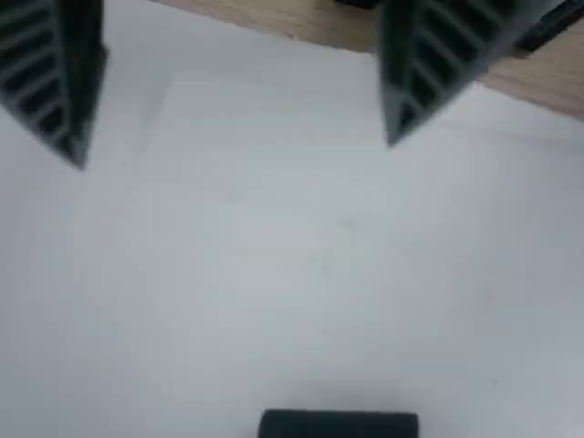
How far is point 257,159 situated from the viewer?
20.8 cm

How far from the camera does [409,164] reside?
20.5cm

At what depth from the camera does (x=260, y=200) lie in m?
0.215

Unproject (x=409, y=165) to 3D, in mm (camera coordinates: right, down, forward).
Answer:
(53, -27, 205)

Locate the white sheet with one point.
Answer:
(302, 275)

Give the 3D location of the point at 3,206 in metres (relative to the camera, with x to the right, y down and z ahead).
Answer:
(-0.164, -0.007, 0.225)

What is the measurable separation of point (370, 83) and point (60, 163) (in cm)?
16.3

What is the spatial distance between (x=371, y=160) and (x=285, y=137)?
4.5 centimetres

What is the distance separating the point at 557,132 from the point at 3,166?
0.281 metres

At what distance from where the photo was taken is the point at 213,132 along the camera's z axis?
205 mm

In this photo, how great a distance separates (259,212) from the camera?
216 millimetres

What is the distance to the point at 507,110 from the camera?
0.195 metres

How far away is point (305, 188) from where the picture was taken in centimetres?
21.2

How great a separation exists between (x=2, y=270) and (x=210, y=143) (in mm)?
143

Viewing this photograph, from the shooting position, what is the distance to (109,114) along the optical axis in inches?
8.09
